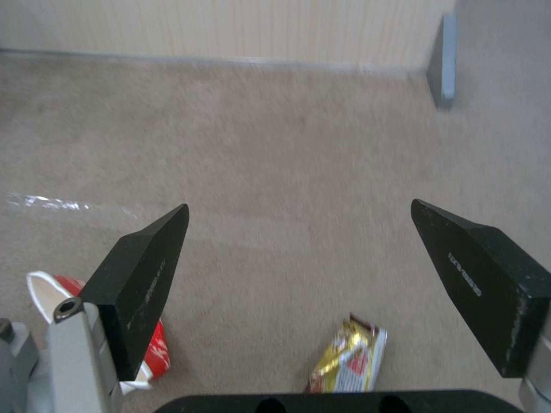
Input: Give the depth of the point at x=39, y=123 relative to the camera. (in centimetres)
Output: 61.2 centimetres.
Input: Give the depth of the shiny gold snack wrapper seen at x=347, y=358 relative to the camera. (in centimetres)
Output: 29.8 centimetres.
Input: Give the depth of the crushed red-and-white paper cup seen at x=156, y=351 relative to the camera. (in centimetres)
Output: 31.8 centimetres.
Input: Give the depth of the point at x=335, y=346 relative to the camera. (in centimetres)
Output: 31.4 centimetres.
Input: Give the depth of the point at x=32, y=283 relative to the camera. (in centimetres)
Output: 29.7 centimetres.
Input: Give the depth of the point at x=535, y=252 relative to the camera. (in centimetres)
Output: 41.8 centimetres.
